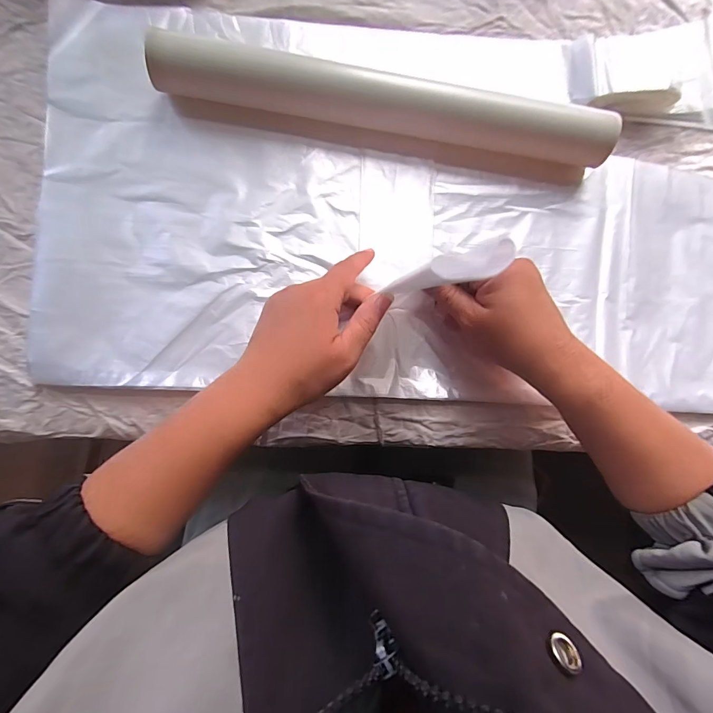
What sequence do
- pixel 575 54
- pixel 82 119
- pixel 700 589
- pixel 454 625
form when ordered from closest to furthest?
pixel 454 625
pixel 700 589
pixel 82 119
pixel 575 54

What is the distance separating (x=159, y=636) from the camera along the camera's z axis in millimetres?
161

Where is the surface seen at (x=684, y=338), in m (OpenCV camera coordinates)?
(0.279, -0.015, 0.337)

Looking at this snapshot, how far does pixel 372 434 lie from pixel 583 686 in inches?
8.48

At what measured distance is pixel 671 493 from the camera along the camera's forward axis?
0.246 m

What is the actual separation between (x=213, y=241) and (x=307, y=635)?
276 millimetres

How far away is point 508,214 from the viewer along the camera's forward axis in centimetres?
33.5

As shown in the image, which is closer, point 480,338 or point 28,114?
point 480,338

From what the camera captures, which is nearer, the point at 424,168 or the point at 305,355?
the point at 305,355

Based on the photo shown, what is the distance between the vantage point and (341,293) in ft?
0.847

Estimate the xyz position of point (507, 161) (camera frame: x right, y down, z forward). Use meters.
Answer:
(0.127, -0.166, 0.335)

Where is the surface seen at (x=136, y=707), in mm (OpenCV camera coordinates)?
(-84, 134, 141)

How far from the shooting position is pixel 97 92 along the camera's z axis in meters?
0.306

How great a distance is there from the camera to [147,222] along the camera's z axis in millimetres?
307

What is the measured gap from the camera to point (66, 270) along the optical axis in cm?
29.2

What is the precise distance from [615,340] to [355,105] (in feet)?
0.954

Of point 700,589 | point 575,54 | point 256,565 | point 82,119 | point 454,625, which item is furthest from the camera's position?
point 575,54

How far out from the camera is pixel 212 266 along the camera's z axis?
0.307 m

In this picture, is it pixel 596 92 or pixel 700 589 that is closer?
pixel 700 589

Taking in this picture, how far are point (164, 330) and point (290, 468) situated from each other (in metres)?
0.201

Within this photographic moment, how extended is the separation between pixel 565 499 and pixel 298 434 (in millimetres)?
374

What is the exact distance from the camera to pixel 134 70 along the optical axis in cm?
30.9

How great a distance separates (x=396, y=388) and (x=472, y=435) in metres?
0.080
